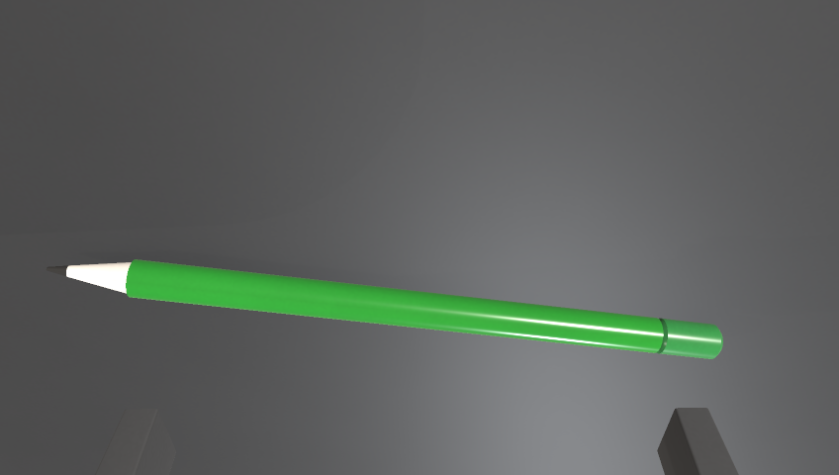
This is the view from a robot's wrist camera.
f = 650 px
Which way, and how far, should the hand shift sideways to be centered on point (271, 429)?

Close to 1.5in to the left.

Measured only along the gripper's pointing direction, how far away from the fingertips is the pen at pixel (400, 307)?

About 0.9in, forward only.

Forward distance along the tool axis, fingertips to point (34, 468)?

About 1.4in.

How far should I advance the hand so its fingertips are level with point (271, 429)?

Estimated 1.3in.

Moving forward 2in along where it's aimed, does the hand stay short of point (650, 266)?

No.

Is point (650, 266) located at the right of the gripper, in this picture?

Yes.

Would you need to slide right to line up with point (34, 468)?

No.

